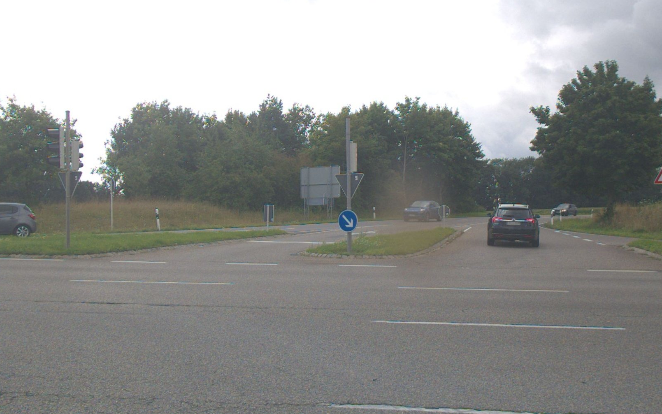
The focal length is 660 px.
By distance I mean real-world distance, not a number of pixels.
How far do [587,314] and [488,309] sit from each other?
4.33 feet

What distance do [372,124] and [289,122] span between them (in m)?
10.1

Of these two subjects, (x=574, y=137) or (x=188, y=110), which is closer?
(x=574, y=137)

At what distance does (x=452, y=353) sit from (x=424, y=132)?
2569 inches

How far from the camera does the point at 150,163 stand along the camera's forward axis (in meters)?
55.0

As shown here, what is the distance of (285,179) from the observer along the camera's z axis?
2078 inches

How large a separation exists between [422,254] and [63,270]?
980 centimetres

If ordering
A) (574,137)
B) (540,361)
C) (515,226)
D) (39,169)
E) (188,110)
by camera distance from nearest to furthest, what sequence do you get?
(540,361)
(515,226)
(39,169)
(574,137)
(188,110)

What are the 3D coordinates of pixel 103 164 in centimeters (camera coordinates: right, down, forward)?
(-1599, -283, 4692)

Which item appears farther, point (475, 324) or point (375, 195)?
point (375, 195)

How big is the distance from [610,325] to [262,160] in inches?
1780

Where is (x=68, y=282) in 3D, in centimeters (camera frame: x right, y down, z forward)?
(-507, 139, 1290)

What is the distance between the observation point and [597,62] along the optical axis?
47.0 meters

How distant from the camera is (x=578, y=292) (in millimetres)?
11143

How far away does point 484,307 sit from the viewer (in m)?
9.63

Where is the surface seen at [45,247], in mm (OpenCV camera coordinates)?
(-8243, 1125, 19287)

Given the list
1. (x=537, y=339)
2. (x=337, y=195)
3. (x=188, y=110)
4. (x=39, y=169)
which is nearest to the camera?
(x=537, y=339)

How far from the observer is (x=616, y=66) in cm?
4649

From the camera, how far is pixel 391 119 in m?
70.6

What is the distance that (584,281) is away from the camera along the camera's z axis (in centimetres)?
1284

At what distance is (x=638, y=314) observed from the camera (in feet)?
29.5

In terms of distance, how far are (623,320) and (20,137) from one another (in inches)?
1466

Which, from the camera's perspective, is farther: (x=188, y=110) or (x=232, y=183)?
(x=188, y=110)
